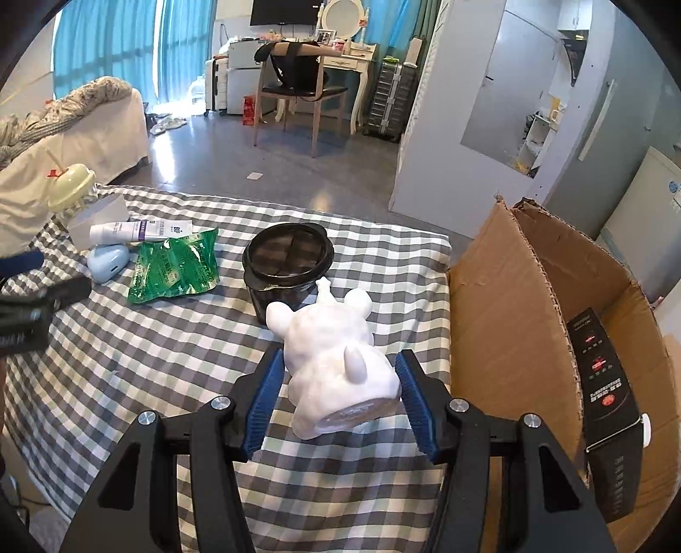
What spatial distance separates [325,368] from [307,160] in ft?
5.336

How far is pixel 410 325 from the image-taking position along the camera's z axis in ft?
0.623

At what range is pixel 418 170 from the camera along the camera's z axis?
3.458 feet

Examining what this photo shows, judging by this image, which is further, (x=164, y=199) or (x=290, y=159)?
(x=290, y=159)

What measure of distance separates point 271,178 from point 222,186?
0.271 metres

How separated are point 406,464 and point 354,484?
0.034m

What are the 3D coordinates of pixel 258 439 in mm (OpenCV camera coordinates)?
(-27, 50, 73)

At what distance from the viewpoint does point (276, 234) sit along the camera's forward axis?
0.190 meters

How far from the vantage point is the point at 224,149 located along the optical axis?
1.504m

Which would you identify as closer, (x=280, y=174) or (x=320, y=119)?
(x=280, y=174)

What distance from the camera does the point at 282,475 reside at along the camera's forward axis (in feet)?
0.396

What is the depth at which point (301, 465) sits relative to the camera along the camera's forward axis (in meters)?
0.126

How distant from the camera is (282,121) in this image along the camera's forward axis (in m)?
1.975

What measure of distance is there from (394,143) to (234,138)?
130.7 cm

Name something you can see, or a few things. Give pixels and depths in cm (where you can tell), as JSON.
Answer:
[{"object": "open cardboard box", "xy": [515, 323], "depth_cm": 12.5}, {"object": "dark plastic cup", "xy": [287, 268]}, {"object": "white animal figurine", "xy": [336, 362], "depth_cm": 9.7}, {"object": "checked tablecloth", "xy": [149, 353], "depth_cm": 15.1}]

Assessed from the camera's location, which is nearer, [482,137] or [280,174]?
[482,137]

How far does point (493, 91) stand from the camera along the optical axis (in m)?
0.684

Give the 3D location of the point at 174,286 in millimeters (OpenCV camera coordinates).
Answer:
(-136, 1, 185)
